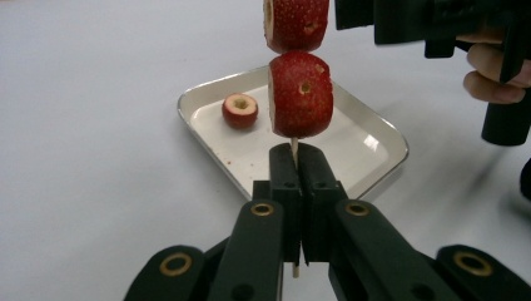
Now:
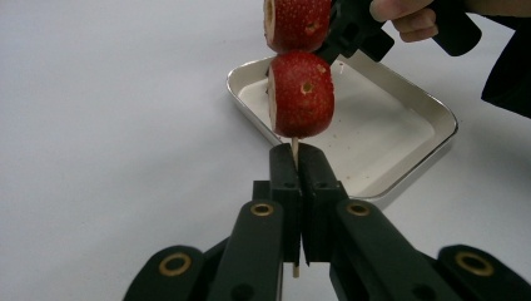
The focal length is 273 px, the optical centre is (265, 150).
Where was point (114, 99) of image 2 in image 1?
[55, 121]
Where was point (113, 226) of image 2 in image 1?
[32, 266]
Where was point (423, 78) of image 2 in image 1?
[382, 100]
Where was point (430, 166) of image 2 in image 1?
[382, 191]
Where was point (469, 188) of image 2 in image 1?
[418, 214]
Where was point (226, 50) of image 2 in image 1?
[184, 69]
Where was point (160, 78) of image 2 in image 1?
[110, 98]
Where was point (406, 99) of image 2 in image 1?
[362, 122]
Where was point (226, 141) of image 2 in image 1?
[172, 166]
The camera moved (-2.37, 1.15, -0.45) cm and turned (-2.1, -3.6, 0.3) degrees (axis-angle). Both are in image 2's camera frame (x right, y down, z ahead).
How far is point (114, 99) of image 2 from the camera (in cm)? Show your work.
Same point in image 1: (55, 121)
Lens distortion: small
With the camera's turn undone = (55, 121) rotated by (2.1, 3.6, -0.3) degrees = (80, 113)
Parallax in x = 80 - 114 = -34 px
Pixels from centre = 80 - 265 = -185 px
Depth = (focal length · move right - pixels from centre · move ahead) / parallax = (273 · (-2.37) - (-185) · (-0.45)) / (-34) = (-647.01 - 83.25) / (-34) = -730.26 / (-34) = 21.5 cm
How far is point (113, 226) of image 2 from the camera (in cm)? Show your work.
Same point in image 1: (32, 266)
Lens distortion: small
With the camera's turn undone = (32, 266) rotated by (2.1, 3.6, -0.3) degrees = (64, 250)
Parallax in x = 64 - 113 = -49 px
Pixels from centre = 64 - 265 = -201 px
Depth = (focal length · move right - pixels from centre · move ahead) / parallax = (273 · (-2.37) - (-201) · (-0.45)) / (-49) = (-647.01 - 90.45) / (-49) = -737.46 / (-49) = 15.1 cm
